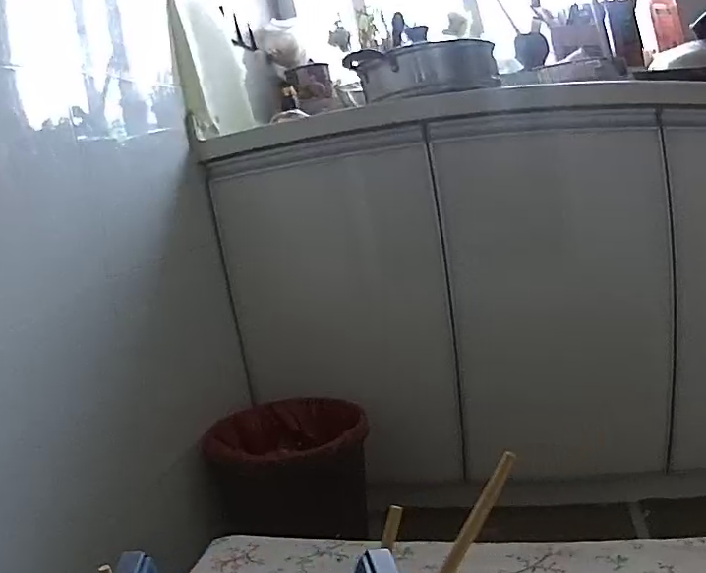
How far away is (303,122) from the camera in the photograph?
1.00 meters

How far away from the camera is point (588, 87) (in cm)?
90.0

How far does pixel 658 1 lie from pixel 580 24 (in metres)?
0.26

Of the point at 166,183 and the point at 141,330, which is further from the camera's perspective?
the point at 166,183

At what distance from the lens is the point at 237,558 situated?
1.767 feet

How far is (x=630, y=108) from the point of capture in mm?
899

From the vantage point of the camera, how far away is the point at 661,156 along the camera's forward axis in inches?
35.57

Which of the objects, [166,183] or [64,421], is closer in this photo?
[64,421]

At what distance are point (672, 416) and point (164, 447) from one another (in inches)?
34.39

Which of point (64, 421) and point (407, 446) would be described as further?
point (407, 446)

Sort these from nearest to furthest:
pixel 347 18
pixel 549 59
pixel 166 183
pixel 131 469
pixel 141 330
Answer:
pixel 131 469
pixel 141 330
pixel 166 183
pixel 549 59
pixel 347 18

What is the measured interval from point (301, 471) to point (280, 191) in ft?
1.59

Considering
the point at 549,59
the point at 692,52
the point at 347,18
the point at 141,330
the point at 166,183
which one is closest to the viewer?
the point at 141,330

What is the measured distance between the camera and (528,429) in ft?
3.41

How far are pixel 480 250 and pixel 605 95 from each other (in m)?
0.34

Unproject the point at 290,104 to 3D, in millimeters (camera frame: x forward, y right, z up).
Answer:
(1439, -139, 449)

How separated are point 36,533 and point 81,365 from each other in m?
0.21

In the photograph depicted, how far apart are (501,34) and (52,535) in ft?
5.00

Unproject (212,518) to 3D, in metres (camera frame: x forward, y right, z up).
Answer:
(0.928, -0.228, -0.380)

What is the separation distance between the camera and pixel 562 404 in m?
1.02

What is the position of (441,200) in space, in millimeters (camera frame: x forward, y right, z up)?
(994, 146, 145)

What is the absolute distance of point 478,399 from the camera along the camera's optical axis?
1.05m

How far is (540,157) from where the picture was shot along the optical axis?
0.95 m
